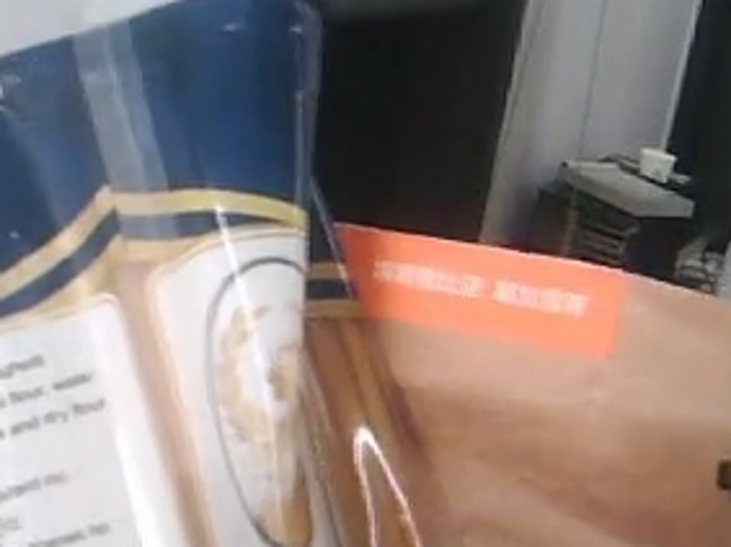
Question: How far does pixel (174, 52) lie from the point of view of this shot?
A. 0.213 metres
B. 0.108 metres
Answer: A. 0.213 metres

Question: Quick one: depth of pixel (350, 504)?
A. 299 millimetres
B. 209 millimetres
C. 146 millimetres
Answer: B. 209 millimetres

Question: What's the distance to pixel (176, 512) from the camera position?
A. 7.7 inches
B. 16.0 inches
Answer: A. 7.7 inches

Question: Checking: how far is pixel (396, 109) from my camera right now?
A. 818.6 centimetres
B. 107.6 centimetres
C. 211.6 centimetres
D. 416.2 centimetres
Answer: C. 211.6 centimetres

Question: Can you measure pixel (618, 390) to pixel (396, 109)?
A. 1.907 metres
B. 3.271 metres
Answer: A. 1.907 metres

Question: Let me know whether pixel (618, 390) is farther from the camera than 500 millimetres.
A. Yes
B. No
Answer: B. No

